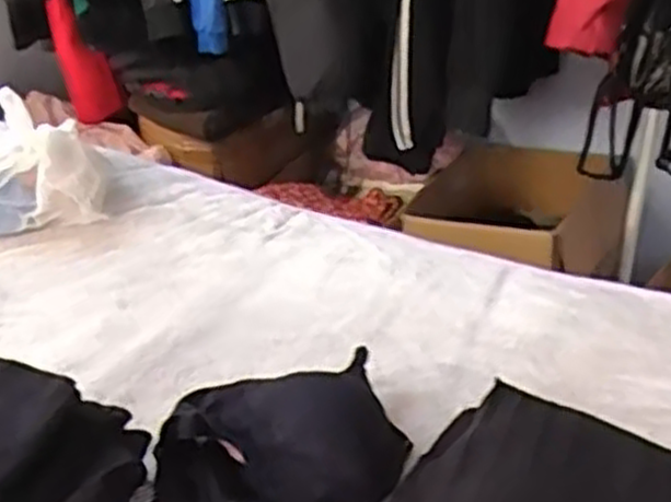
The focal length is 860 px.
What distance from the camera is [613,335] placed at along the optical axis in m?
0.907

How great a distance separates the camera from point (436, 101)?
1.404 metres

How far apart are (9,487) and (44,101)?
4.000 ft

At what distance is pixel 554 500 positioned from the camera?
632 mm

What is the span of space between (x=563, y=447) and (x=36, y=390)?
419 mm

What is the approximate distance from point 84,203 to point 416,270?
1.432 feet

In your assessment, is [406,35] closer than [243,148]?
Yes

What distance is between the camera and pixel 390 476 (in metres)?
0.732

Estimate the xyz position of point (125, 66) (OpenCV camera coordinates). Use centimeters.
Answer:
(-38.3, -33.7, 155.2)

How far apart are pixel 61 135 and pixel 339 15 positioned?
0.480 meters

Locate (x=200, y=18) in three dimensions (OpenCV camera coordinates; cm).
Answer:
(-22.2, -38.4, 140.8)

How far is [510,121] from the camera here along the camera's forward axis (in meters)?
1.678

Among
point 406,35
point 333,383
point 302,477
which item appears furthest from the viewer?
point 406,35

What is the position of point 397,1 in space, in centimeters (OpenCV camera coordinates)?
(9.6, -38.7, 134.0)

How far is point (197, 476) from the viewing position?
2.370 ft

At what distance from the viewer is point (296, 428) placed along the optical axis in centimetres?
72.2

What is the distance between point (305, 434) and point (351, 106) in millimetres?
1034

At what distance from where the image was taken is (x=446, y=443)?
755 mm

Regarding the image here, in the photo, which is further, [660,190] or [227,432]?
[660,190]

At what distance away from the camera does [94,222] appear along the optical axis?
1109 millimetres

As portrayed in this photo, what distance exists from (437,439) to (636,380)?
0.691 ft

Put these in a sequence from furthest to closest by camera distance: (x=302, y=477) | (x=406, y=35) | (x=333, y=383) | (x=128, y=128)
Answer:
(x=128, y=128)
(x=406, y=35)
(x=333, y=383)
(x=302, y=477)

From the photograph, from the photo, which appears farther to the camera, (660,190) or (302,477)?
(660,190)
